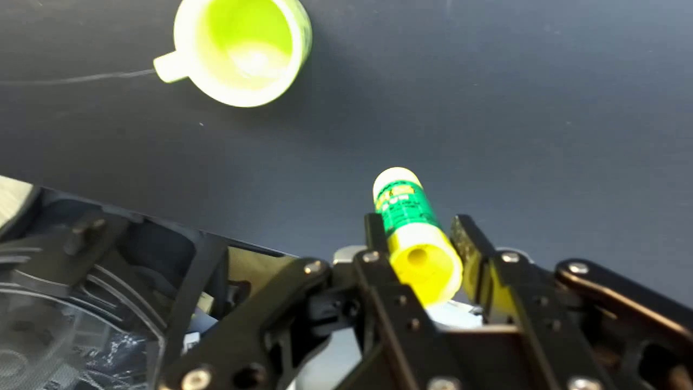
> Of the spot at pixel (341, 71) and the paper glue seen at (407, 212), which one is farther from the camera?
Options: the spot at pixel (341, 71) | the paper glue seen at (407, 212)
the spot at pixel (341, 71)
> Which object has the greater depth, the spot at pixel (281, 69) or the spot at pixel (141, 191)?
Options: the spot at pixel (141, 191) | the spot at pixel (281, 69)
the spot at pixel (141, 191)
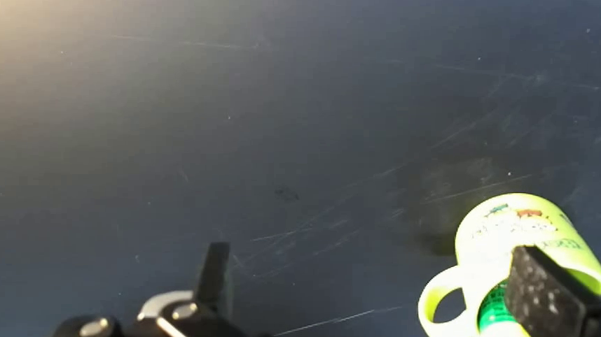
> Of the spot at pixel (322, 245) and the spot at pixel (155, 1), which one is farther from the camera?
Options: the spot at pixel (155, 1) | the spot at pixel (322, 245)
the spot at pixel (322, 245)
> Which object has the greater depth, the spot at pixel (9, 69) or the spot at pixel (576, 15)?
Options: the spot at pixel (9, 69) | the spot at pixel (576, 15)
the spot at pixel (9, 69)
